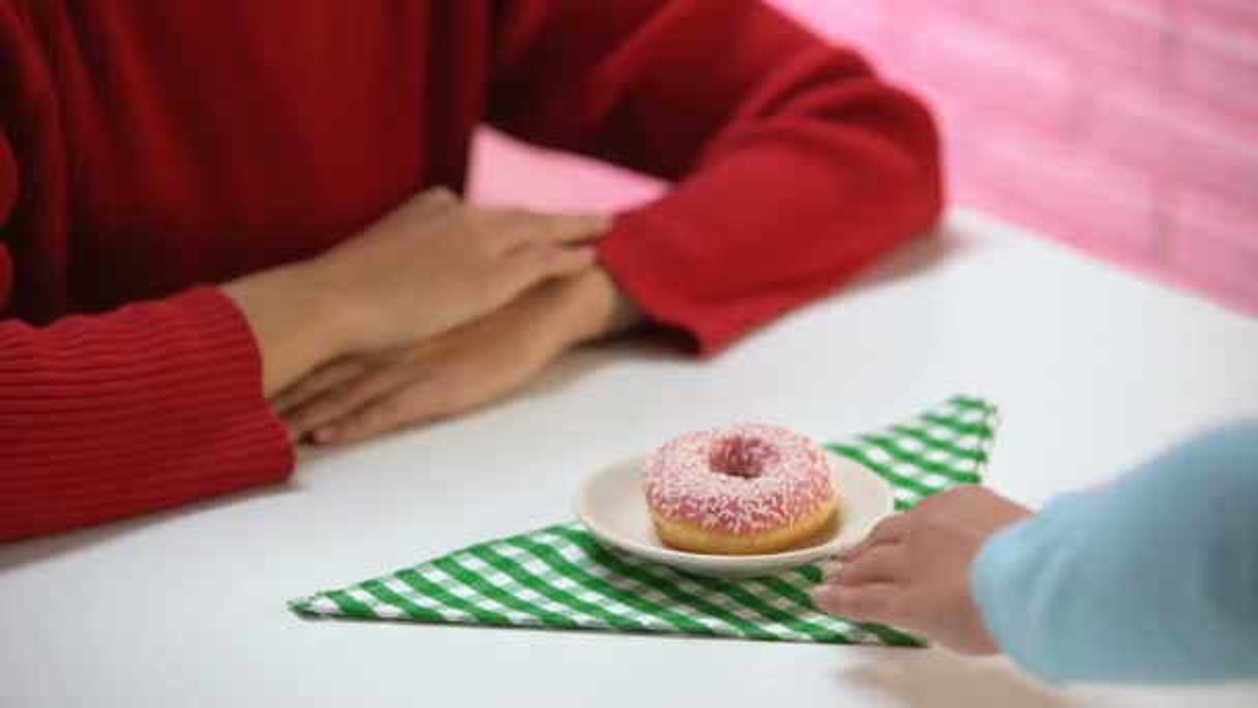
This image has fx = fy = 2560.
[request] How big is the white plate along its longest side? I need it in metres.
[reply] around 0.144m
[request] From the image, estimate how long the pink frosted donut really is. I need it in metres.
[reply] around 0.085m
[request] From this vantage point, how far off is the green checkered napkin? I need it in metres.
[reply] around 1.156m
